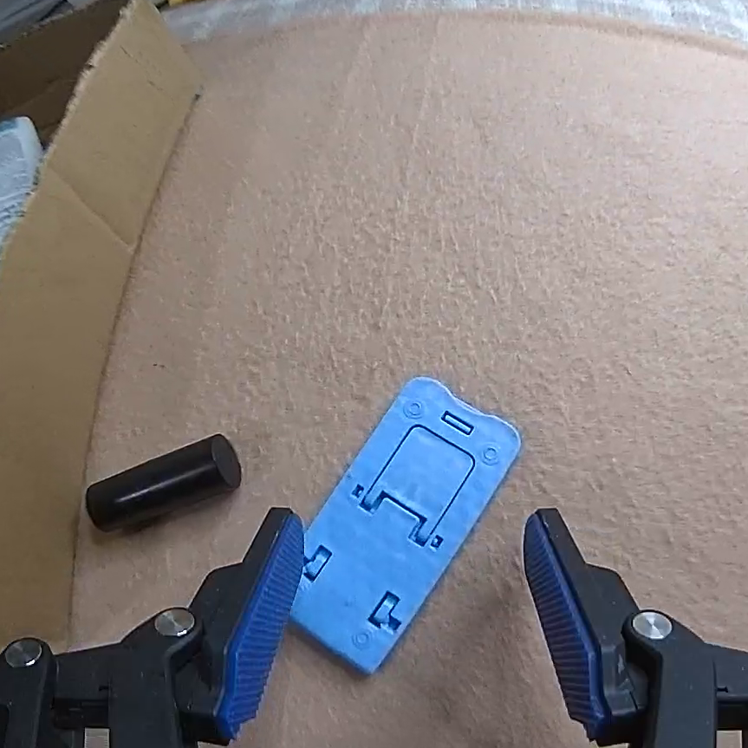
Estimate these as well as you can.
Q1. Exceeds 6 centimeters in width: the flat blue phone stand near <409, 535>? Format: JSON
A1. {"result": false}

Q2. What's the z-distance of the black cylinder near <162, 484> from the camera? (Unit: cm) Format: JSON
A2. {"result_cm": 14.1}

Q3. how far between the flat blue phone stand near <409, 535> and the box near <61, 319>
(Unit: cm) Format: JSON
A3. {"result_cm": 12.6}

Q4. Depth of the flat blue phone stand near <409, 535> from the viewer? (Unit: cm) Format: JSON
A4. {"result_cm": 13.5}

